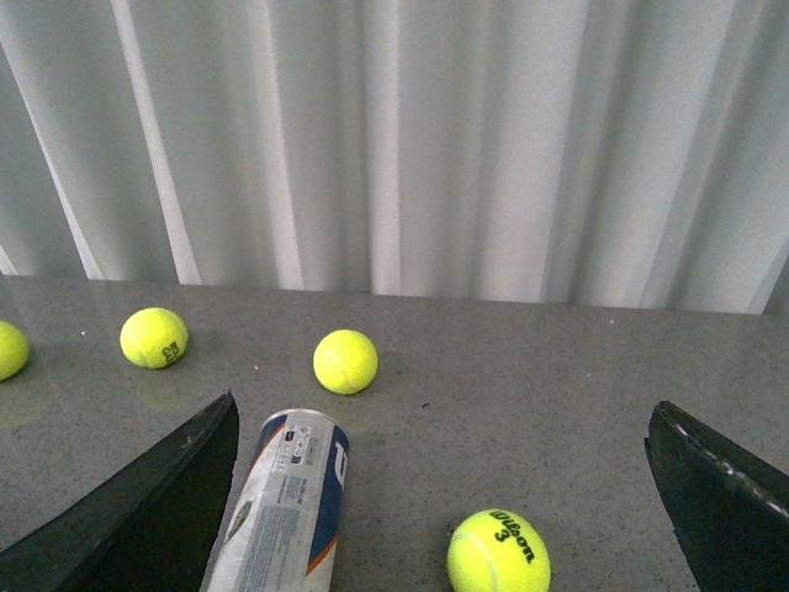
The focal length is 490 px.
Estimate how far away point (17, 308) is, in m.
0.679
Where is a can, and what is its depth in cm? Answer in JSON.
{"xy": [280, 539], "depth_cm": 30.6}
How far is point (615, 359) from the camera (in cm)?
59.6
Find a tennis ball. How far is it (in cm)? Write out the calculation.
Pixel: (497, 554)
Edge pixels: (449, 550), (546, 550)
Span in the image = 546 - 449 = 97 px
Physical span ≈ 6.4 cm
Distance = focal length * physical span / span in the image = 490 * 6.4 / 97 = 32.3 cm
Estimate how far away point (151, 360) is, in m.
0.543
